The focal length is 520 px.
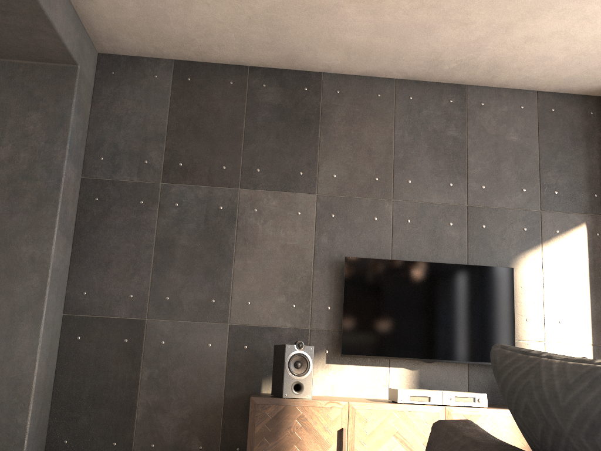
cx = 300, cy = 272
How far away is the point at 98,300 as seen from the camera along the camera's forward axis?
12.1ft

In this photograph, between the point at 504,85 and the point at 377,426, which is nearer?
the point at 377,426

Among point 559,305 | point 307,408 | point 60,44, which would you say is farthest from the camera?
point 559,305

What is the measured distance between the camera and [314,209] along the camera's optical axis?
3.91 m

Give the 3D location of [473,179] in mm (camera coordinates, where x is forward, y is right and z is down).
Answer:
(4042, 1353, -725)

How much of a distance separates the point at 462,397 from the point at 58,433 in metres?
2.69

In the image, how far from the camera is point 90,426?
11.6 ft

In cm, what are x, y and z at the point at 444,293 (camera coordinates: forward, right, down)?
(378, 105, 15)

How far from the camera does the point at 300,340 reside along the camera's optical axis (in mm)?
3737

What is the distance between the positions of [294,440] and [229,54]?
2.85 meters

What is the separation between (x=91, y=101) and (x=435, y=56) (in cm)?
261

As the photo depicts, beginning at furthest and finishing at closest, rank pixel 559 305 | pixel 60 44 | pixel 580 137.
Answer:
pixel 580 137, pixel 559 305, pixel 60 44

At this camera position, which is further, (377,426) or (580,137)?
(580,137)

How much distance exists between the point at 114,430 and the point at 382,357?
6.30ft

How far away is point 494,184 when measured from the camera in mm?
4046

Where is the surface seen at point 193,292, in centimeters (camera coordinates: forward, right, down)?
(375, -77, 14)

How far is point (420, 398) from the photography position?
325cm

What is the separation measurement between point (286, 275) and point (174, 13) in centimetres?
195

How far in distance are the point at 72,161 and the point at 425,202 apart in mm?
2603

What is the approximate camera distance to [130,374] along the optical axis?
361cm

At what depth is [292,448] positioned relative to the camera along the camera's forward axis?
3100mm

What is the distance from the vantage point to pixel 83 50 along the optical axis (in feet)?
12.2

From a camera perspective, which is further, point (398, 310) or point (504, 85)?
point (504, 85)
